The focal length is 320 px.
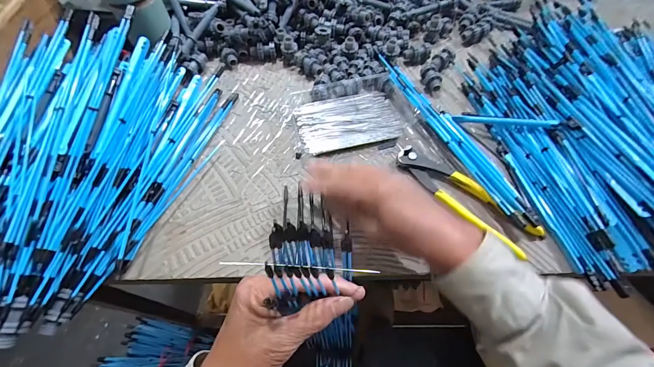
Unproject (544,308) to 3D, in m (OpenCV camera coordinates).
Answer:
(0.159, 0.091, 0.230)

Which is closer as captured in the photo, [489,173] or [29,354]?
[489,173]

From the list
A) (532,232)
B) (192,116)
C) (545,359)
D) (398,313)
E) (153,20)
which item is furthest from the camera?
(398,313)

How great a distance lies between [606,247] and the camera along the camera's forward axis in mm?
298

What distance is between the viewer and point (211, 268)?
12.60 inches

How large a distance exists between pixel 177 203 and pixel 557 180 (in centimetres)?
42.0

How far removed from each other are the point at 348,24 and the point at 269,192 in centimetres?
28.8

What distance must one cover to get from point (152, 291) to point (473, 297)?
35.65 inches

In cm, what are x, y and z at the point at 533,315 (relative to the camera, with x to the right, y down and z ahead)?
(14.9, 9.6, 22.8)

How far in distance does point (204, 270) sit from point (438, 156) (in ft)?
0.97

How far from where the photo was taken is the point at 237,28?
452 mm

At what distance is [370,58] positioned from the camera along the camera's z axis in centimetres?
45.3

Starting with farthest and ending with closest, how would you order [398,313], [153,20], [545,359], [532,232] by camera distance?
1. [398,313]
2. [153,20]
3. [532,232]
4. [545,359]

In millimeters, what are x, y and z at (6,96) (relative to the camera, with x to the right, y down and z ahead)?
(-325, -88, 319)

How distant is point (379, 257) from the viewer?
1.063 feet

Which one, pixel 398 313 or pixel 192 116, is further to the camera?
pixel 398 313

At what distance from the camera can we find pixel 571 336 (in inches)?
8.28

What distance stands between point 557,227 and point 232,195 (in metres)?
0.35

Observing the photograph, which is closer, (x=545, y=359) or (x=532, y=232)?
(x=545, y=359)

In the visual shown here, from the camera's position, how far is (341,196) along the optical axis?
0.923 ft

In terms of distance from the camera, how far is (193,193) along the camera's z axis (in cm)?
36.4

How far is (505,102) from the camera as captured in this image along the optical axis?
1.331 feet

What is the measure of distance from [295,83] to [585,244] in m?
0.40
